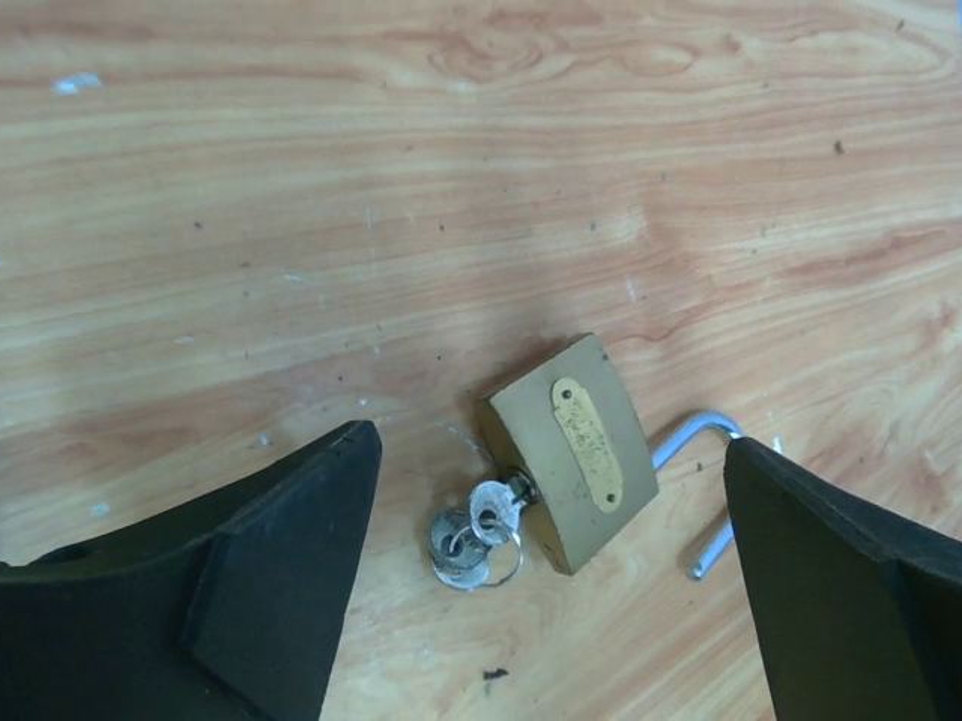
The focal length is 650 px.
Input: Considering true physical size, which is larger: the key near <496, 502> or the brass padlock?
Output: the brass padlock
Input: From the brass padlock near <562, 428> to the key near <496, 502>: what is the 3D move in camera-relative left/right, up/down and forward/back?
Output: left: 20 mm, down: 22 mm and back: 11 mm
